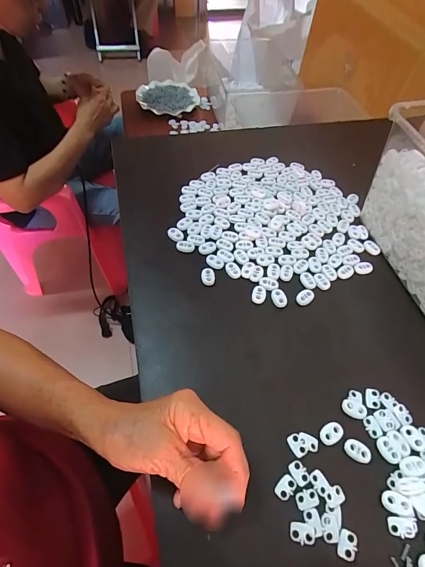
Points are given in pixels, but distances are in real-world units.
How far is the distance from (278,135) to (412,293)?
1.228 feet

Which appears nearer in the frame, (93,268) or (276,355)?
(276,355)

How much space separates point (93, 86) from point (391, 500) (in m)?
1.001

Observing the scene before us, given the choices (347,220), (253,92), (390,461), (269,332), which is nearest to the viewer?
(390,461)

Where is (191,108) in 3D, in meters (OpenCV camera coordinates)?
(-0.063, -0.540, 0.992)

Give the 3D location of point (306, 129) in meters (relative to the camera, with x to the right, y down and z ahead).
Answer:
(0.170, -0.281, 0.586)

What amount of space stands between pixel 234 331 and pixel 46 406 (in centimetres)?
20.3

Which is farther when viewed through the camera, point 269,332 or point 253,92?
point 253,92

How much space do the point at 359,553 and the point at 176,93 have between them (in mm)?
1141

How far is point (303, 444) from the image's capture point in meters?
0.287

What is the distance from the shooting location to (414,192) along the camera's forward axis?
0.345 metres

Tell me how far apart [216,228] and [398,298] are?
0.239 meters

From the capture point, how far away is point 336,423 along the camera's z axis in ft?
0.967

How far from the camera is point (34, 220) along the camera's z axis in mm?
955

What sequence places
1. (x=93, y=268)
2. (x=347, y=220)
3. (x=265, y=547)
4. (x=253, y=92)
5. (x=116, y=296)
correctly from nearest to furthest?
(x=265, y=547) → (x=347, y=220) → (x=253, y=92) → (x=93, y=268) → (x=116, y=296)

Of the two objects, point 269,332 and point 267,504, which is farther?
point 269,332

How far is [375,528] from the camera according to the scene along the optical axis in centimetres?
25.8

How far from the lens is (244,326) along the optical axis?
1.226 ft

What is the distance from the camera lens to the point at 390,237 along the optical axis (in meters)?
0.401

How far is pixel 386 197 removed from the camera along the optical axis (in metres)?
0.386

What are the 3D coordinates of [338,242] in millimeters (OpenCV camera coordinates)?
(164, -53, 419)

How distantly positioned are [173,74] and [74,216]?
75.0 cm

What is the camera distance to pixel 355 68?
776mm
